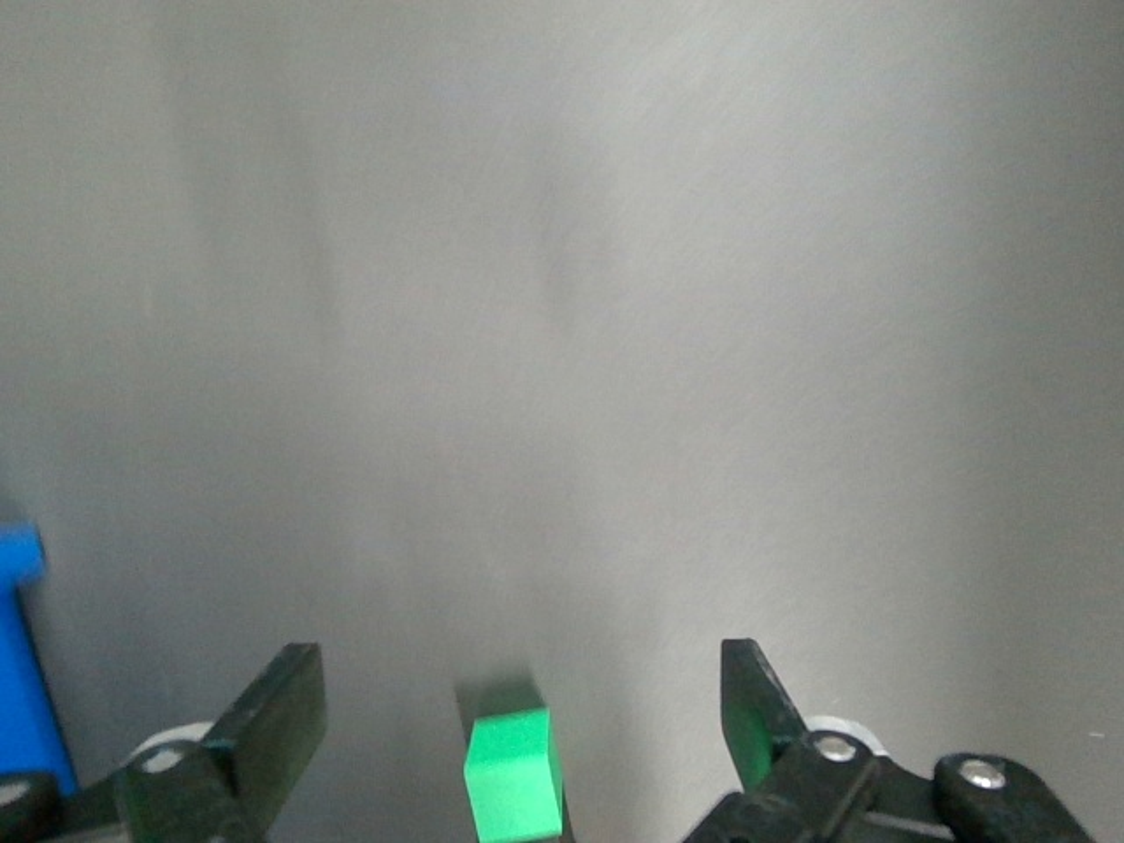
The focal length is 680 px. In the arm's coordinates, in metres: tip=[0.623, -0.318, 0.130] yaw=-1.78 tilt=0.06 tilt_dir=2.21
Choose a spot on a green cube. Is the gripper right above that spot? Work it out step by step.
Green cube: pixel (513, 771)
Spot straight below the gripper: (555, 534)
Offset right in the picture ~ -0.015 m
Offset up in the picture ~ -0.082 m
Picture right, in the arm's axes = (cos(yaw), sin(yaw)) = (cos(-1.78), sin(-1.78)) = (-0.208, -0.978)
Picture up, in the arm's axes = (-sin(yaw), cos(yaw)) = (0.978, -0.208)
Move = offset right * picture right + offset up * picture up = -0.015 * (-0.208, -0.978) + (-0.082) * (0.978, -0.208) = (-0.077, 0.032) m
Target = tip + move = (0.623, -0.318) + (-0.077, 0.032) = (0.546, -0.286) m
Distance to move = sqrt((-0.077)**2 + 0.032**2) = 0.083 m
Lined up (within 0.02 m)? 0.083 >= 0.02, so no
